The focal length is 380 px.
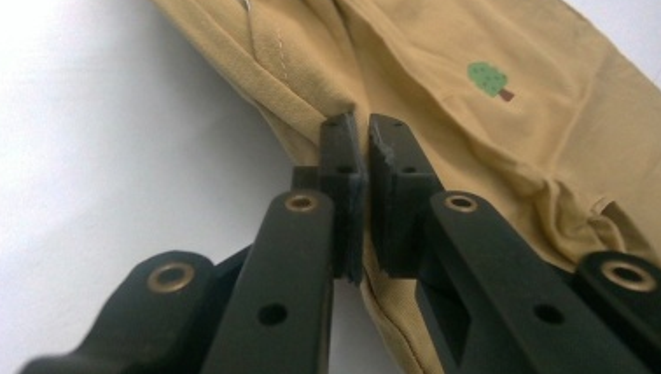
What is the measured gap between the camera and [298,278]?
60 millimetres

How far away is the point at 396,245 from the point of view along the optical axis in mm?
91

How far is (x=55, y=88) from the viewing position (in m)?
0.16

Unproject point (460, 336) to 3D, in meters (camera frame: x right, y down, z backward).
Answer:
(0.025, 0.028, -0.072)

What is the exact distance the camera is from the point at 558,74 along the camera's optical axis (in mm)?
236

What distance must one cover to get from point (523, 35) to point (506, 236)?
0.23 meters

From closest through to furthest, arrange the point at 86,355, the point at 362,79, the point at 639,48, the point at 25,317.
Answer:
the point at 86,355
the point at 25,317
the point at 362,79
the point at 639,48

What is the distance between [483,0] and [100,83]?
0.756 feet

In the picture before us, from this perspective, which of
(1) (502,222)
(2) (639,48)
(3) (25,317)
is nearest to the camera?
(1) (502,222)

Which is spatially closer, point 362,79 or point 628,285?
point 628,285

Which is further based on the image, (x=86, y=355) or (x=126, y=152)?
(x=126, y=152)

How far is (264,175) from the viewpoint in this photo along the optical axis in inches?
6.51

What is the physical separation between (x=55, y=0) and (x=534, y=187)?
0.794ft

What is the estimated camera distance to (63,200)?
0.14 m

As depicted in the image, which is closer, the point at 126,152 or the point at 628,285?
the point at 628,285

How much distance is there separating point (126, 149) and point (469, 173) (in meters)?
0.16

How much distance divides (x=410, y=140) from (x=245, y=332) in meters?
0.07

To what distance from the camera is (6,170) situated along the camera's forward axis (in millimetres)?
139

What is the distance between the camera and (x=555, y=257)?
18.6cm

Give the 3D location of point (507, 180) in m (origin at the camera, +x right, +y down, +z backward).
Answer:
(0.090, -0.003, -0.191)

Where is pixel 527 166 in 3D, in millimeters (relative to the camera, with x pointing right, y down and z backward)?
(99, -10, -188)

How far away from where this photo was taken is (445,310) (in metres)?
0.08

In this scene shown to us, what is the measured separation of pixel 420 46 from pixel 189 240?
164 millimetres
